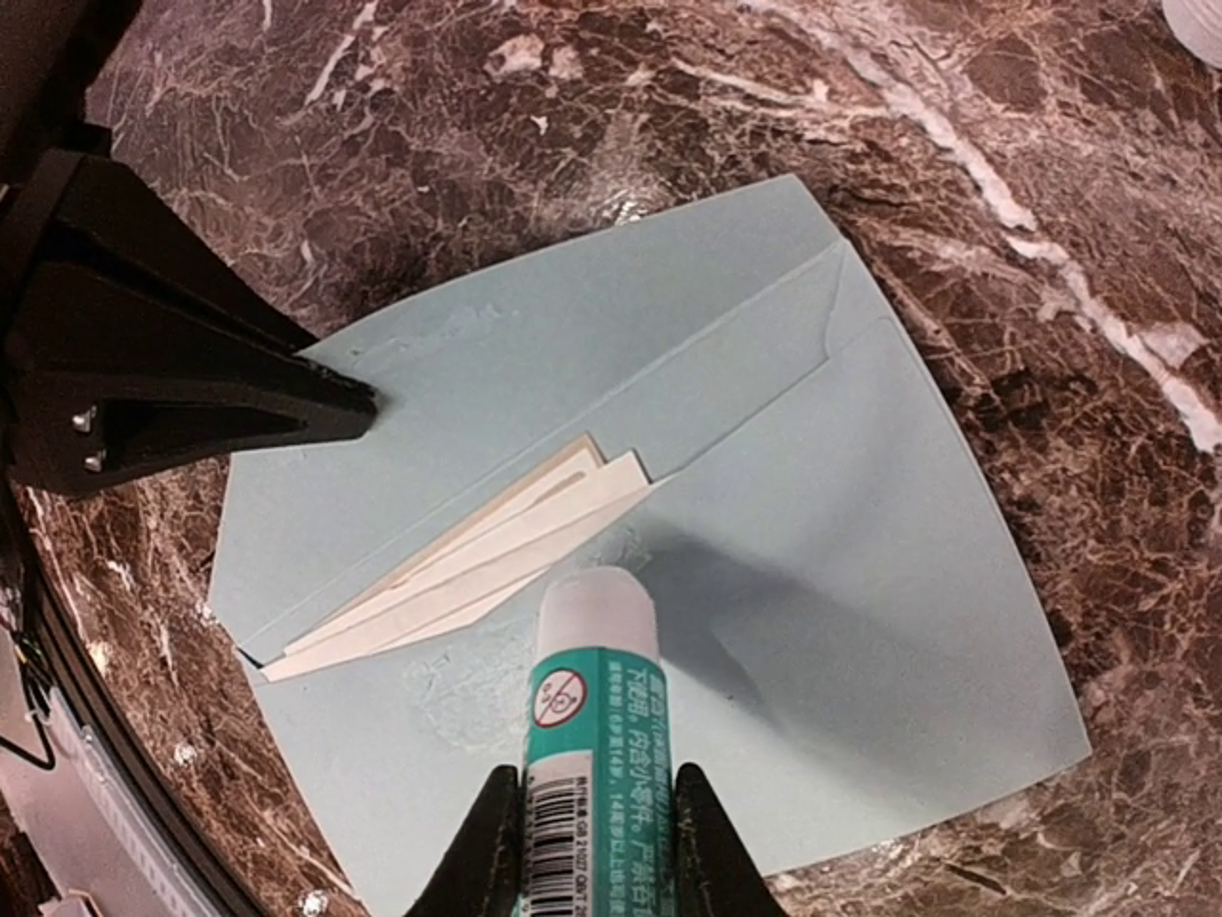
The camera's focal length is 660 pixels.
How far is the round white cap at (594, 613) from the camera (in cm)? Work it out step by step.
True size ≈ 1.9 cm
Endpoints: (541, 613), (654, 615)
Size in the image = √((654 − 541)² + (615 − 613)²) = 113 px
Depth = focal length × true size ÷ size in the image = 660 × 1.9 ÷ 113 = 11.1 cm
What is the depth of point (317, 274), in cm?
17.1
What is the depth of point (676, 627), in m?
0.13
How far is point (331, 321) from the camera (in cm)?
16.8
